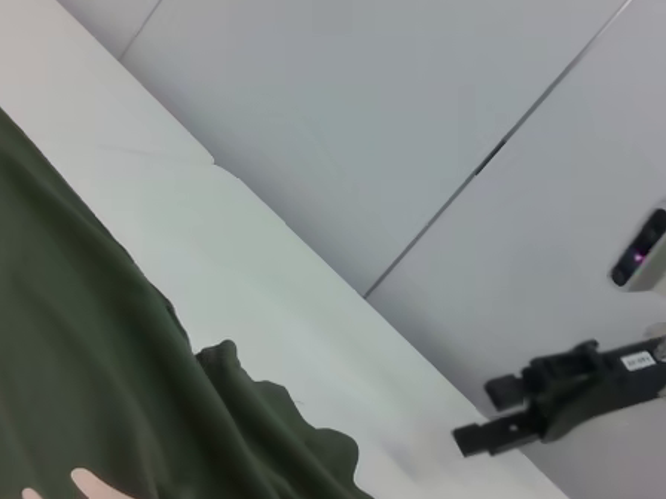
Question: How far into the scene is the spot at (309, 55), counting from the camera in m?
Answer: 0.921

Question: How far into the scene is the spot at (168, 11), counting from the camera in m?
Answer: 0.970

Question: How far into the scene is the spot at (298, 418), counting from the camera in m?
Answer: 0.560

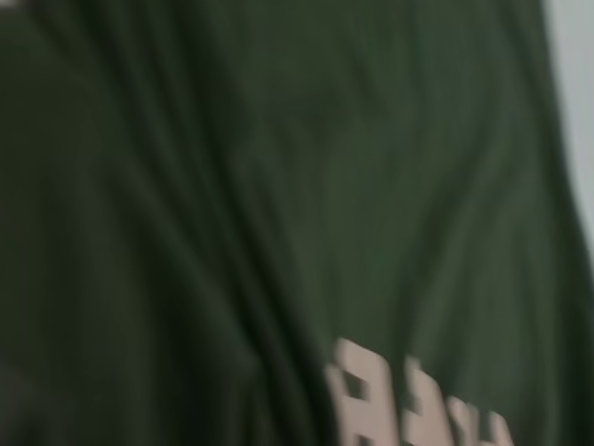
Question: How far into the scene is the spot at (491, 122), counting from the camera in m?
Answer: 0.510

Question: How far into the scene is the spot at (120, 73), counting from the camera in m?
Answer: 0.242

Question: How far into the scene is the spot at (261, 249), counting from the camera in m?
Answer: 0.278

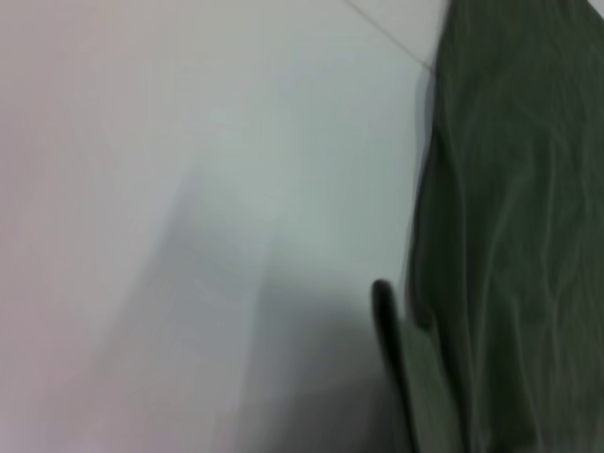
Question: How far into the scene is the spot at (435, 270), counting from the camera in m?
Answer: 0.314

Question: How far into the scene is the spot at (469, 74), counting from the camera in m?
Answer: 0.390

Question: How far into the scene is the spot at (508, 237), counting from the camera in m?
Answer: 0.359

